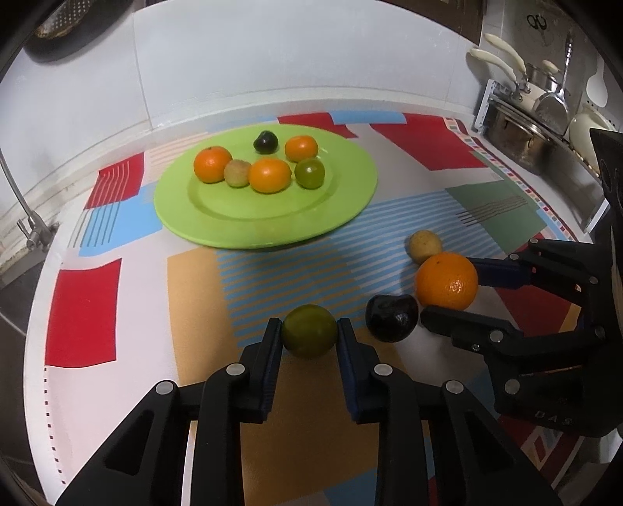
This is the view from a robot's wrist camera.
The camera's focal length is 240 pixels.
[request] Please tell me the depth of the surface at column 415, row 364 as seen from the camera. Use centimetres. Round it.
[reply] 12 cm, roughly.
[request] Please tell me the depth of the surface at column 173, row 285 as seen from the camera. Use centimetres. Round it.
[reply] 15 cm, roughly.
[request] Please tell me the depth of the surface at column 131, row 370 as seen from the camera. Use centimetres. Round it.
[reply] 11 cm, roughly.
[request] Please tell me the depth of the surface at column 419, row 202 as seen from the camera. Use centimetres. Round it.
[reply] 22 cm, roughly.
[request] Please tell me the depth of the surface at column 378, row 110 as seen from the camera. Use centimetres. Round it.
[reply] 36 cm, roughly.
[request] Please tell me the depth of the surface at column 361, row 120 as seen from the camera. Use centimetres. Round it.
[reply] 34 cm, roughly.
